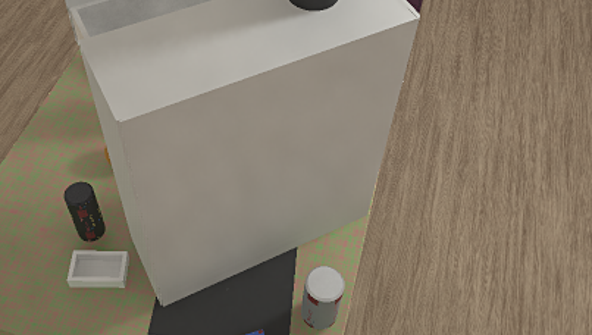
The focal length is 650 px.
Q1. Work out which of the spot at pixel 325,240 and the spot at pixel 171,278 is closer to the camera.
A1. spot at pixel 171,278

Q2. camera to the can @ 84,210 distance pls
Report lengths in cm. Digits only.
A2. 116.1

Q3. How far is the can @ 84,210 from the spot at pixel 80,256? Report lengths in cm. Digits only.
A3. 10.4

